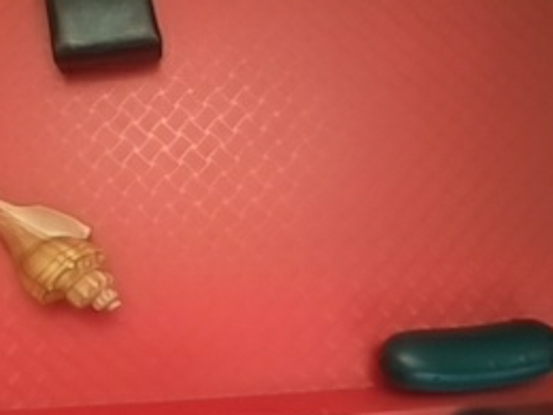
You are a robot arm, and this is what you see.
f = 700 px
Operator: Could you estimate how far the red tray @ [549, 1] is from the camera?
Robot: Looks like 32.9 centimetres.
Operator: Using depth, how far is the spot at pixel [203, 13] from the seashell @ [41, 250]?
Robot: Just about 12.3 centimetres.
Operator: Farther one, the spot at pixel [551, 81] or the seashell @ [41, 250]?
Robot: I'd go with the spot at pixel [551, 81].
